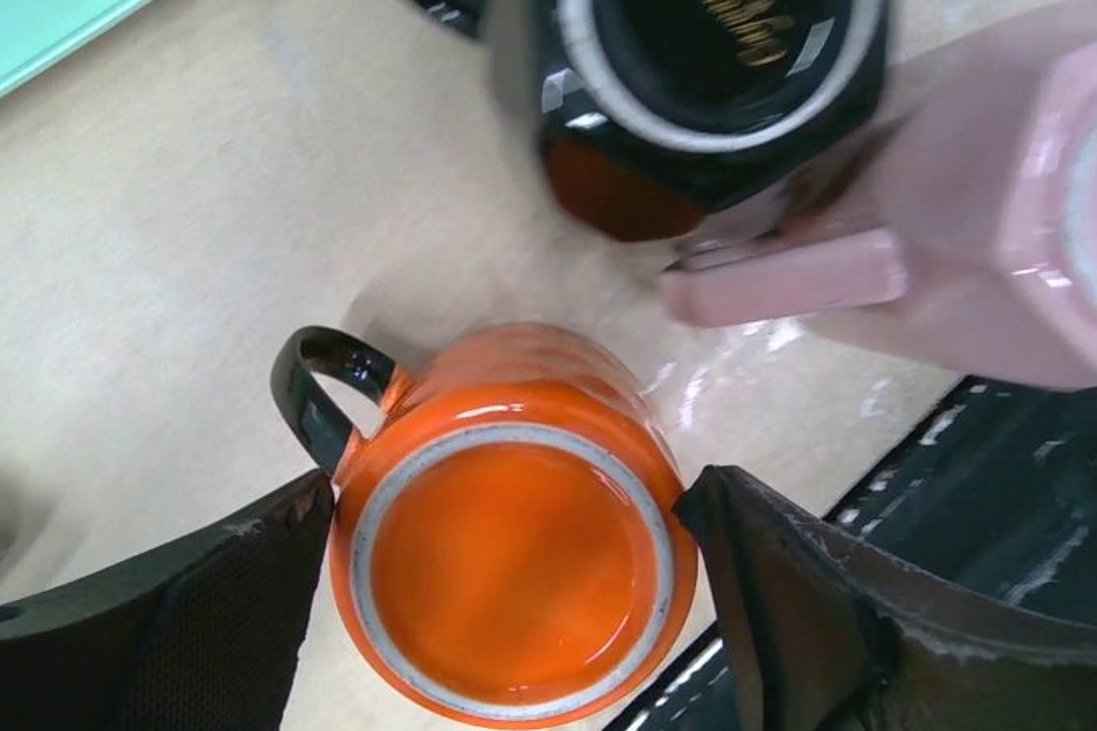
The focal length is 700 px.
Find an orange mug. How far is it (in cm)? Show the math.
Pixel: (508, 571)
Endpoints: (330, 556), (669, 454)
Size in the image = sqrt((669 - 330)^2 + (556 - 454)^2) = 354 px
Real size ≈ 7.2 cm
Distance = focal length * real size / size in the image = 700 * 7.2 / 354 = 14.2 cm
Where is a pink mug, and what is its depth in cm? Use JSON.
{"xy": [1067, 183], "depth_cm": 11.0}
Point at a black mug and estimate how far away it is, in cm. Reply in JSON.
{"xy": [711, 68], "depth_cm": 10.5}
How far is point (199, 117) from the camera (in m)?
0.212
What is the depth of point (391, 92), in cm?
21.1
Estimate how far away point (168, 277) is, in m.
0.221
